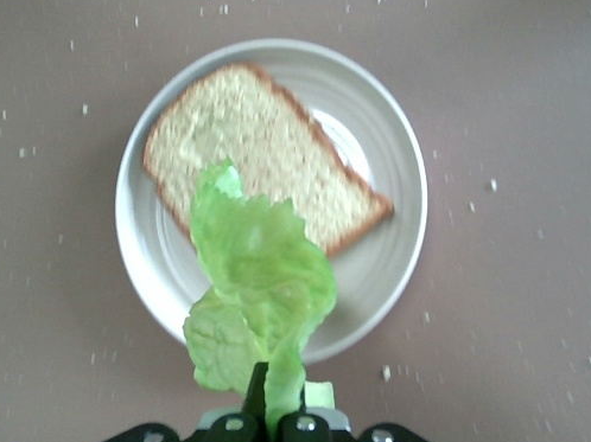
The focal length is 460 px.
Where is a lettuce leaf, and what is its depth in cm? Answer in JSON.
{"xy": [271, 294], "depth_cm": 14.2}
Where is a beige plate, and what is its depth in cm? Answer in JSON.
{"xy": [369, 128], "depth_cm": 27.7}
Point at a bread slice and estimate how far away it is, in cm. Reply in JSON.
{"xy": [234, 115], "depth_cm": 28.3}
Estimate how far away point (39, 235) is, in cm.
34.3
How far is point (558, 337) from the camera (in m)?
0.261
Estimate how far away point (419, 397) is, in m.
0.277
